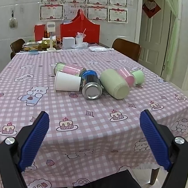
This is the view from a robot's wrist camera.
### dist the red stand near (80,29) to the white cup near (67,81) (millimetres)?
1015 mm

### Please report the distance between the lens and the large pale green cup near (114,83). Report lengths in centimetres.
44.9 cm

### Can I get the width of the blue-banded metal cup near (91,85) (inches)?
2.4 in

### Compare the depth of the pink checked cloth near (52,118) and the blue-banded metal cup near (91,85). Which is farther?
the blue-banded metal cup

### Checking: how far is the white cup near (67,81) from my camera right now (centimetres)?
46.5 cm

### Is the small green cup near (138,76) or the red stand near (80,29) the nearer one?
the small green cup

